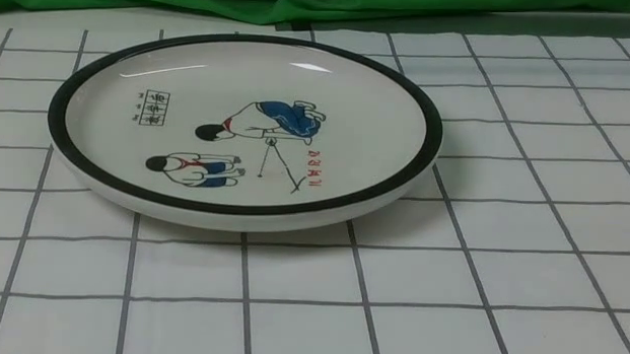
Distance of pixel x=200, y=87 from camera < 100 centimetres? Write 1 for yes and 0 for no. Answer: 1
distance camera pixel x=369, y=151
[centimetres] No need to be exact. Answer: roughly 45 centimetres
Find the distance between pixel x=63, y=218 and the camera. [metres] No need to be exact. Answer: roughly 0.39 metres
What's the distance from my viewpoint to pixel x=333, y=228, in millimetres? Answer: roughly 403 millimetres
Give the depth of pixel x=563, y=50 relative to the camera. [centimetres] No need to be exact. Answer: roughly 59 centimetres
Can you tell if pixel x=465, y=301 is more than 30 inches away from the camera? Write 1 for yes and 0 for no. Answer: 0
